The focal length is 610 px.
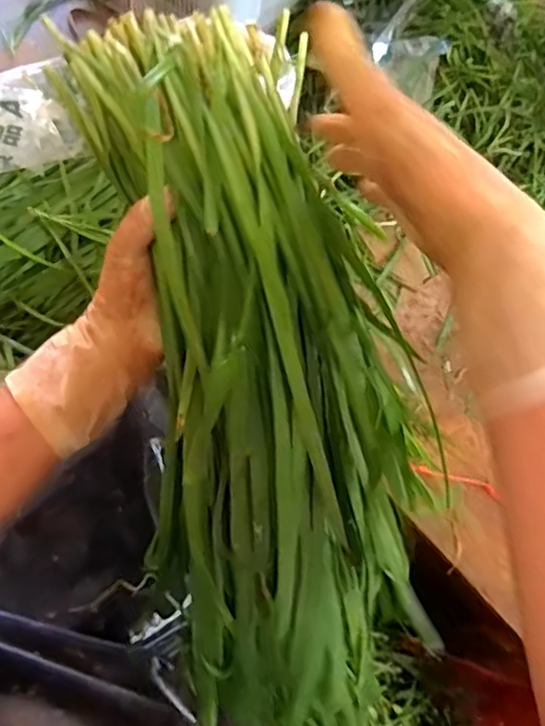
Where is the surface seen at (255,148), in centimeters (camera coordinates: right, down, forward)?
(-0.9, -11.6, 32.1)

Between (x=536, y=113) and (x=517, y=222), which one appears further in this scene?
(x=536, y=113)

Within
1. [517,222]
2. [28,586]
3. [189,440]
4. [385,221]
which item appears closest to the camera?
[517,222]

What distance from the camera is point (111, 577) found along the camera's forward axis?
1.636 ft

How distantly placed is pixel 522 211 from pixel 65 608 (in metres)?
0.426

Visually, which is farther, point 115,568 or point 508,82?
point 508,82

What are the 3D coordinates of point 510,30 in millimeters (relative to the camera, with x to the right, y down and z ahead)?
(471, -661, 1195)

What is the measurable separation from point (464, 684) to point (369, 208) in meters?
0.746

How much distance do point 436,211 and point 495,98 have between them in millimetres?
1006

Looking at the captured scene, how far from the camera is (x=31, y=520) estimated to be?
0.493 meters

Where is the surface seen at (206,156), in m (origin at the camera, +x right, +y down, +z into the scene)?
(-0.034, -0.106, 0.306)

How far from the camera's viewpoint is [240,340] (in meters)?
0.303

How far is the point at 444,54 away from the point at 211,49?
38.00 inches

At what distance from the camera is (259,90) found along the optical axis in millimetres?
328

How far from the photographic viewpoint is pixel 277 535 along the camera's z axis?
1.132 ft

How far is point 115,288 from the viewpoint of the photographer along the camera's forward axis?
36.0cm

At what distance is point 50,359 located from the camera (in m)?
0.374

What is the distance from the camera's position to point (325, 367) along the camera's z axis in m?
0.342

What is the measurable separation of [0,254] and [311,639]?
534mm

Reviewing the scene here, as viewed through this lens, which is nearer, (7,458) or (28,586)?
(7,458)

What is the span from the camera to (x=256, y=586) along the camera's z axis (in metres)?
0.363

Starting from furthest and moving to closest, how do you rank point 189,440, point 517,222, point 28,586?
point 28,586 > point 189,440 > point 517,222

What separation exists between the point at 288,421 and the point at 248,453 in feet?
0.091
